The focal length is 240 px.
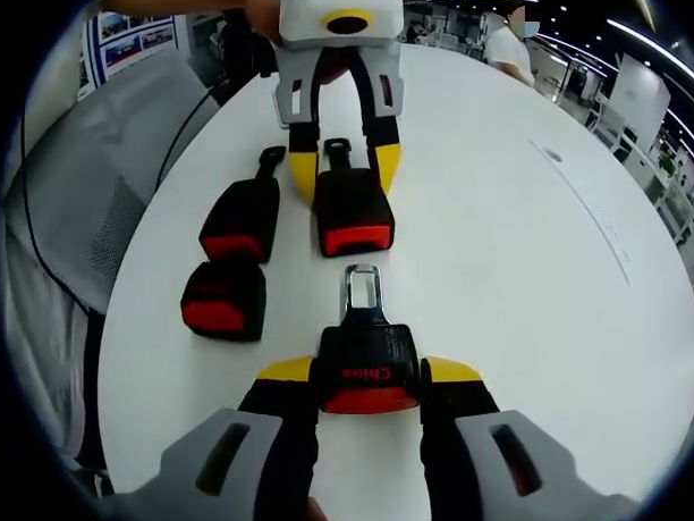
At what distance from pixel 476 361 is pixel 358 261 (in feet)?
0.342

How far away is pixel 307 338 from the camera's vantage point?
13.8 cm

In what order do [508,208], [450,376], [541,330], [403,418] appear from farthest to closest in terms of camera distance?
[508,208], [541,330], [403,418], [450,376]

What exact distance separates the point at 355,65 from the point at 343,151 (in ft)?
0.325

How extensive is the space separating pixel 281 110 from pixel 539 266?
0.243m

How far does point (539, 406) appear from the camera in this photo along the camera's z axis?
99 millimetres

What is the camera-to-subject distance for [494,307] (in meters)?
0.145

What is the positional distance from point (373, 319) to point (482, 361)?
7.6 centimetres

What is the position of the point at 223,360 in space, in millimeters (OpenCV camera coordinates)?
(-78, 62, 127)

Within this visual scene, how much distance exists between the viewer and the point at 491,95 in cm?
41.4

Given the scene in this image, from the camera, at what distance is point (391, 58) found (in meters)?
0.122

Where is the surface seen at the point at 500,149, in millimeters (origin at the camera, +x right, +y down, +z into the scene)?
(221, -162, 269)

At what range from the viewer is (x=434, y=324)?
141mm

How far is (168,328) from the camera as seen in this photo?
13.7 centimetres

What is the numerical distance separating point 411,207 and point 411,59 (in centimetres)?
80.8

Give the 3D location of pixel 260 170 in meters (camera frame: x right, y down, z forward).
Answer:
(-0.089, -0.090, 0.221)

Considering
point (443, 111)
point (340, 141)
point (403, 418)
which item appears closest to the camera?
point (403, 418)

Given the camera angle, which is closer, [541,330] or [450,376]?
[450,376]

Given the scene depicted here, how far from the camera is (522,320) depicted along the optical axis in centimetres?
13.7

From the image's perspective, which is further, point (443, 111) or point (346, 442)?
point (443, 111)

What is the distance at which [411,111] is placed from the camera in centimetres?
31.4

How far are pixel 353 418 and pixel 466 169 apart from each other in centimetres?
26.1

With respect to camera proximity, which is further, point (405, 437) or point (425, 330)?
point (425, 330)
